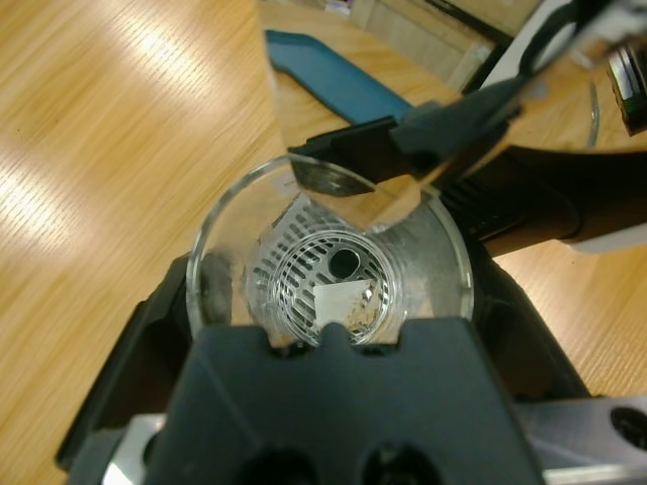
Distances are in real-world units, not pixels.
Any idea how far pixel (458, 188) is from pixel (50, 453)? Approximately 25.0cm.
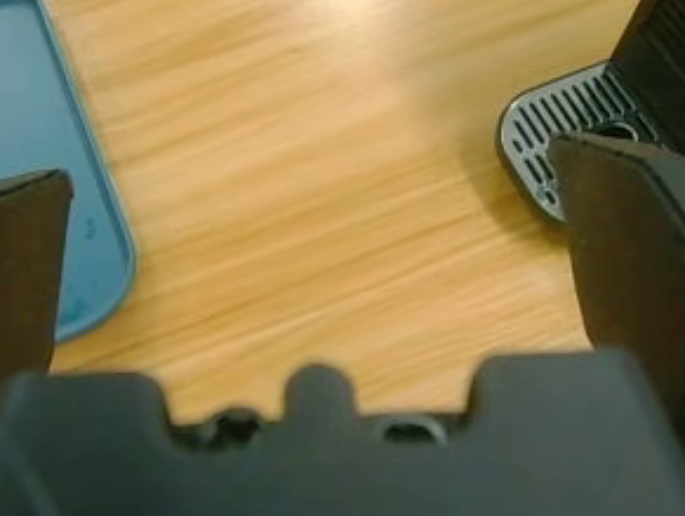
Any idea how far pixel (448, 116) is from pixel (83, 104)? Approximately 20.0cm.
